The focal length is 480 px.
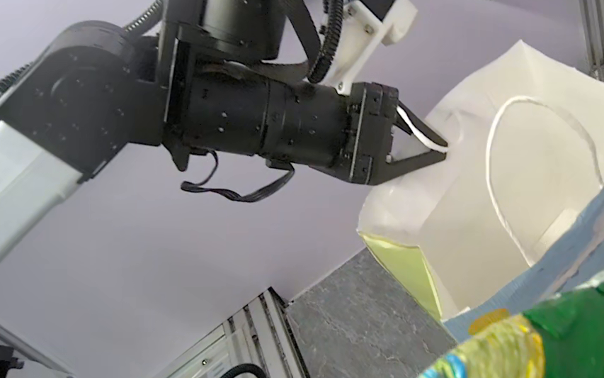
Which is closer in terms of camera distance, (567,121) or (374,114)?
(374,114)

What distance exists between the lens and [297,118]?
0.318 meters

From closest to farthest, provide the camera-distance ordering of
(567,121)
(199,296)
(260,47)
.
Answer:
(260,47) → (567,121) → (199,296)

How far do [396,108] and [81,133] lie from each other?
0.200 m

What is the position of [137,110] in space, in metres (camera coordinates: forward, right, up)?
(0.287, -0.088, 0.041)

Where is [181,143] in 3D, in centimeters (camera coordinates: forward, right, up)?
(31.2, -7.1, 2.7)

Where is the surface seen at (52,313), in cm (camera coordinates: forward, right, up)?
(72.6, -32.9, -15.7)

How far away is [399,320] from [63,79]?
503 mm

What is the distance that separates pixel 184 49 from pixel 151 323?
22.85 inches

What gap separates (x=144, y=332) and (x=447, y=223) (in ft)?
1.816

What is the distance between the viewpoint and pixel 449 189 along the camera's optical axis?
391mm

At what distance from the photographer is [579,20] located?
0.775 metres

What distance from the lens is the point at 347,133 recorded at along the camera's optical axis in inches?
12.79

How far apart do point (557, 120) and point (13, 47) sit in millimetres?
572

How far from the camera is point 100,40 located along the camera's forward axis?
286 millimetres

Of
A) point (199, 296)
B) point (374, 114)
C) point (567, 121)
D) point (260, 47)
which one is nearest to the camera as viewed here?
point (260, 47)

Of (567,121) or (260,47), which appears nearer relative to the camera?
(260,47)

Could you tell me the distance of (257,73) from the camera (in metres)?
0.314

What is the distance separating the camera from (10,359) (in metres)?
0.392

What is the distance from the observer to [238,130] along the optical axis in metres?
0.312

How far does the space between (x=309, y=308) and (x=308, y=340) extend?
5.4cm

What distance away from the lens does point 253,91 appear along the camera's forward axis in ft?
1.017

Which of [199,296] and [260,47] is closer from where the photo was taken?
[260,47]
